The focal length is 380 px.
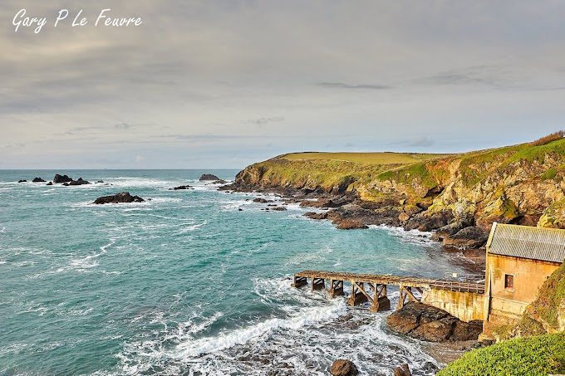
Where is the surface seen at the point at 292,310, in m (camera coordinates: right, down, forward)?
(0.93, 11.00, 33.59)

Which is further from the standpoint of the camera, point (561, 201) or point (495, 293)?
point (561, 201)

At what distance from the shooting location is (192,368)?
2448 centimetres

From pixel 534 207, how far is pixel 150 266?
56333 mm

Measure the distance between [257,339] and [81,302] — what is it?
58.5 ft

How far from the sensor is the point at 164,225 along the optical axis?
74.2 metres

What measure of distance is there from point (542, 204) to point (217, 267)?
49.3 metres

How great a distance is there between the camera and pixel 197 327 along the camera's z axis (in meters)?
30.0

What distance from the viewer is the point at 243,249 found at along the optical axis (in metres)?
55.5

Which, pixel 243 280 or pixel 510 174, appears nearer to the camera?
pixel 243 280

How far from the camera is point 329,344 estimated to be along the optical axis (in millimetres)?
27500

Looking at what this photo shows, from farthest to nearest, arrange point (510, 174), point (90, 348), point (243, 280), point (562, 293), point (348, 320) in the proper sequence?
point (510, 174) → point (243, 280) → point (348, 320) → point (90, 348) → point (562, 293)

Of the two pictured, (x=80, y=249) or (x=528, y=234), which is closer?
(x=528, y=234)

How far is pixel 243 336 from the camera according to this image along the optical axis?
28547 mm

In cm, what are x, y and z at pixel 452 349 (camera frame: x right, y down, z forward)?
(1197, 1142, 2647)

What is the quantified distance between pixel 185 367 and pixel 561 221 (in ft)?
145

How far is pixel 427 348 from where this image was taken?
26797 millimetres

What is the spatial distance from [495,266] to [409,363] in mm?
10117

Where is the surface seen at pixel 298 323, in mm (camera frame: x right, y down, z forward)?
(1333, 11138, 30891)

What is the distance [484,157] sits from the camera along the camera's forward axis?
7306cm

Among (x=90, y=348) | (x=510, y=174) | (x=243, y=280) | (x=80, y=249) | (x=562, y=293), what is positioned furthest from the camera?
(x=510, y=174)

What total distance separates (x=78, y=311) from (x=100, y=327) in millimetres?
4243

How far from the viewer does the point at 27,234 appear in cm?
6356
